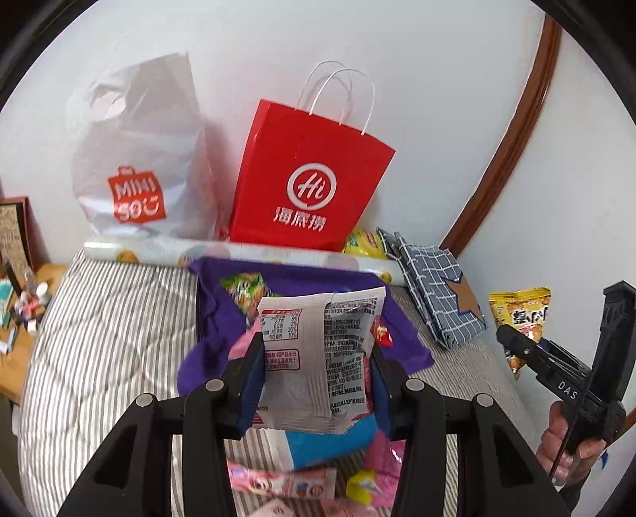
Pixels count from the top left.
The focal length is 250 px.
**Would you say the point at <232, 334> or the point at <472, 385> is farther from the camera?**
The point at <472, 385>, by depth.

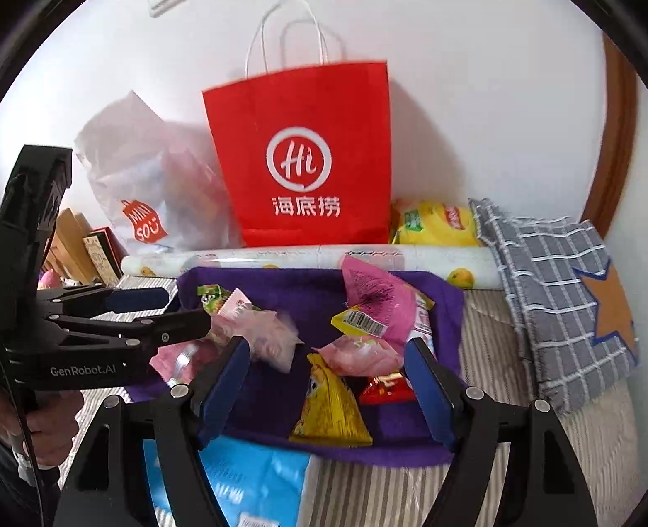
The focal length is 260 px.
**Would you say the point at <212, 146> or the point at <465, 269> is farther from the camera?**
The point at <212, 146>, by depth.

